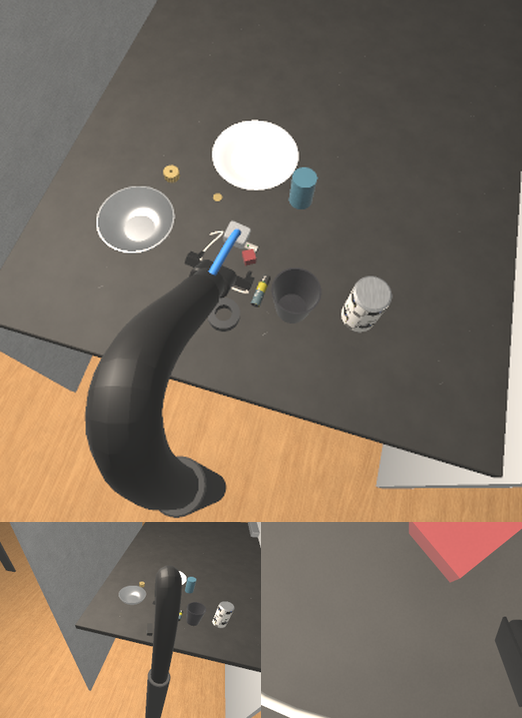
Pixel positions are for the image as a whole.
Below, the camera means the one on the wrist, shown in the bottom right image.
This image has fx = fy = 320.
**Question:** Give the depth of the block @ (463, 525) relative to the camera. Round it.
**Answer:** About 4 inches

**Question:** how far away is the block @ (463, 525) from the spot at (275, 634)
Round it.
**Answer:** About 3 inches

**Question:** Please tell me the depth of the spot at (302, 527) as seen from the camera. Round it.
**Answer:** About 5 inches

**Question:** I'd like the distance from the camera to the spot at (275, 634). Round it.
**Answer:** About 5 inches

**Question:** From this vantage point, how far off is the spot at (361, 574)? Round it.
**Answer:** About 5 inches

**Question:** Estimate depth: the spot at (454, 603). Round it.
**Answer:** About 5 inches

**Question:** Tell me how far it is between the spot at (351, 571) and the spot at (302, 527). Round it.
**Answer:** About 1 inch

